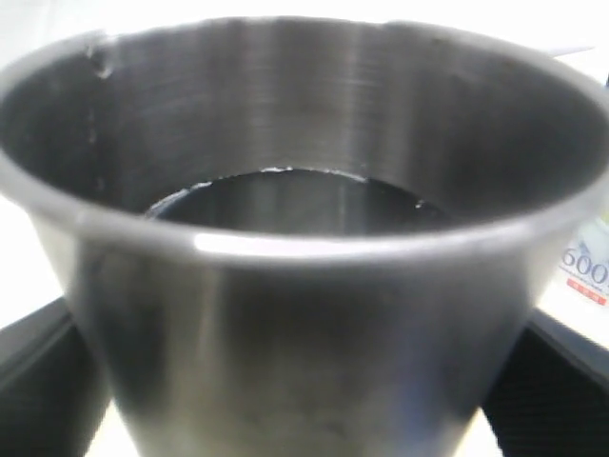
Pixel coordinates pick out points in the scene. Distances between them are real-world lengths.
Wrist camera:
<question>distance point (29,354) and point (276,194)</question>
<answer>0.068 metres</answer>
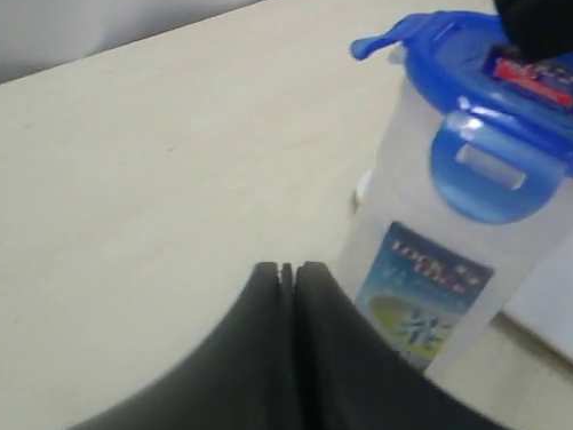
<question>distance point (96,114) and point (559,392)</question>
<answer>0.334 metres</answer>
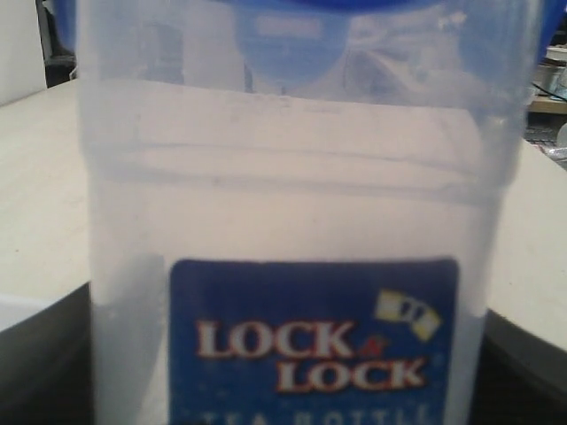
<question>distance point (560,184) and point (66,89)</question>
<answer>0.667 metres</answer>
